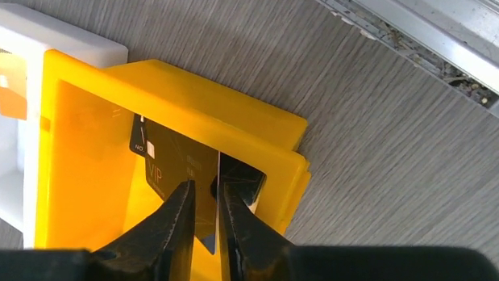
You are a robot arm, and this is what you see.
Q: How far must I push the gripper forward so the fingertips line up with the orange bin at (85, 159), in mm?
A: around 39 millimetres
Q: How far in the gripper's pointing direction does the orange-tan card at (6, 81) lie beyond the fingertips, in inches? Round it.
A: around 4 inches
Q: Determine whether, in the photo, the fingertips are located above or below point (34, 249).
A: above
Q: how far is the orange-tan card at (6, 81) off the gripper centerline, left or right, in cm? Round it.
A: left by 14 centimetres
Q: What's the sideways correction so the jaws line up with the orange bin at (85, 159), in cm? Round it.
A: left by 7 centimetres
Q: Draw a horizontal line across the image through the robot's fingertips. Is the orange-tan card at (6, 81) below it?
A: no
